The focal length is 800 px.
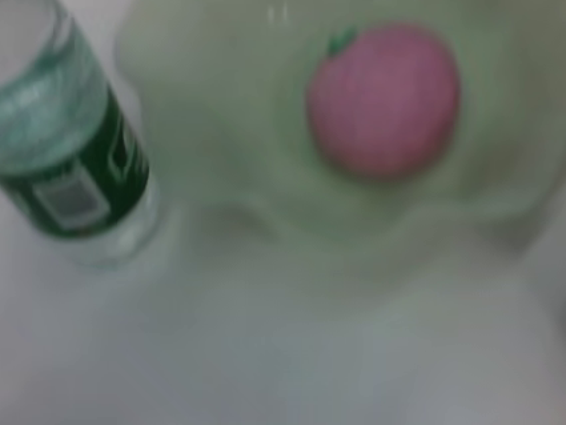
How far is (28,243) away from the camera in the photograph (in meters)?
0.385

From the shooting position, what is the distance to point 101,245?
0.355 meters

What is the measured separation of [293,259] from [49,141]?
0.393 ft

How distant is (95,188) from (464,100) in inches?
6.97

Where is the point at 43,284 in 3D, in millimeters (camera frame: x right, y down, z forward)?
(-110, 33, 373)

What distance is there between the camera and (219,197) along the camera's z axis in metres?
0.325

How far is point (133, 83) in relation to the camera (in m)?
0.347

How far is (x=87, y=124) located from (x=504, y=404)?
193 millimetres

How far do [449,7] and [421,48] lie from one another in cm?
8.5

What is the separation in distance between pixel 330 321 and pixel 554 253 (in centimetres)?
10.0

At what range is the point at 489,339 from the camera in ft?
1.081

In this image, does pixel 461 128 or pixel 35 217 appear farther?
pixel 461 128

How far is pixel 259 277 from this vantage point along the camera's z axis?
0.358 meters

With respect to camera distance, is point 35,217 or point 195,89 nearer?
point 35,217

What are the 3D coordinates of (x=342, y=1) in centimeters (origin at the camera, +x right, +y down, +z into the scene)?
(3.1, -10.8, 41.7)

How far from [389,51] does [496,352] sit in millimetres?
131

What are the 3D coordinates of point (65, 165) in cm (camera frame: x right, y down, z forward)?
(-8.1, -1.7, 30.5)

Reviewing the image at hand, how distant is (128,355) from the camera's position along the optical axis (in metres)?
0.350

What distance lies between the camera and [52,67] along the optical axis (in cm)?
28.1

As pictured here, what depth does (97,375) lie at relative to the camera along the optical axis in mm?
347
